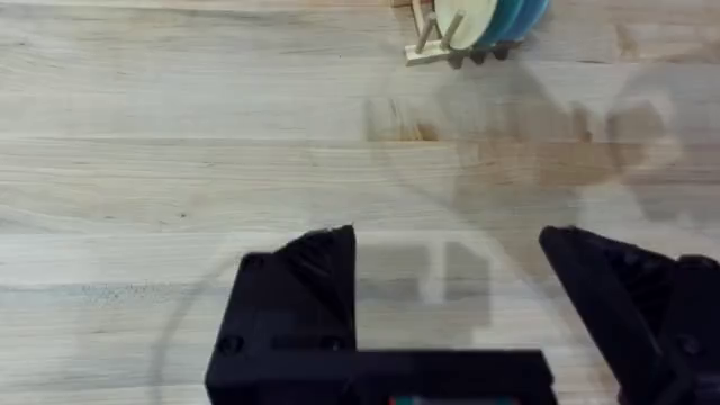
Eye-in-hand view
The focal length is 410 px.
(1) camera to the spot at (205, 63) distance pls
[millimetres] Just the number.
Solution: 414
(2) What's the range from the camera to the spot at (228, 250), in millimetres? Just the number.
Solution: 389
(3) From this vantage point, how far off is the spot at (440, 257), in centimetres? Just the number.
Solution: 40.2
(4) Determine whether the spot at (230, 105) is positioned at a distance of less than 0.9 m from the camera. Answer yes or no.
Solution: yes
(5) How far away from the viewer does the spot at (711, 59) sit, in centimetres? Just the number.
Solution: 45.5
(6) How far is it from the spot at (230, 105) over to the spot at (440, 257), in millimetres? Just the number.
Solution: 258
